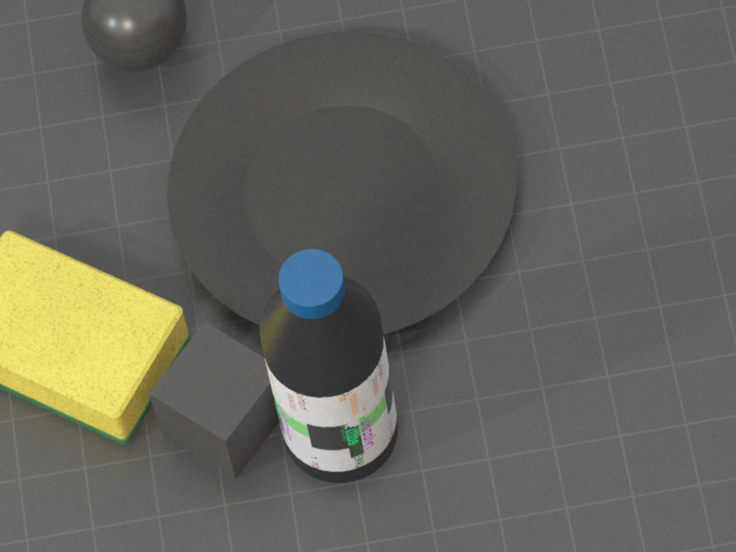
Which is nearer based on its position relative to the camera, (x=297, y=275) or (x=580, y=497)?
(x=297, y=275)

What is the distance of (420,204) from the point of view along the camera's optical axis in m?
1.783

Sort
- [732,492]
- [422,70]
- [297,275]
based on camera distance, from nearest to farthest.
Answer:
1. [297,275]
2. [732,492]
3. [422,70]

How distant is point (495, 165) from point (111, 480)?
0.261m

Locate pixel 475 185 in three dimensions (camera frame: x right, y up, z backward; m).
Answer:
(0.056, 0.047, -1.778)

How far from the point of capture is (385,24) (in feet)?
6.035

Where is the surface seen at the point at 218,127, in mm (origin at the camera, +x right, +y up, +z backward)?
(-79, 79, -1805)

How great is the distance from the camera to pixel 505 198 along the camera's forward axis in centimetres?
177.0

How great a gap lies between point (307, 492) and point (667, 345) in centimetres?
20.0

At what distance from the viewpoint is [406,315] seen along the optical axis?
174.4 centimetres

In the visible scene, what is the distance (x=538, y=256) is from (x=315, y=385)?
202mm

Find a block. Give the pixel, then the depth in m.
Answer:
[217, 401], 1.692 m

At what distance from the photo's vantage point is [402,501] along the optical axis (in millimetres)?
1712

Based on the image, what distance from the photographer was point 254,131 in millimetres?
1807

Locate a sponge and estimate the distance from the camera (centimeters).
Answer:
(82, 338), 172.7 centimeters

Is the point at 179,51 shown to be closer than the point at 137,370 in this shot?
No

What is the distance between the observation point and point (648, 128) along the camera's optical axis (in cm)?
179.8

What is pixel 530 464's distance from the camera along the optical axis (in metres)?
1.716

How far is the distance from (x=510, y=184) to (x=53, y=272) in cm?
24.2
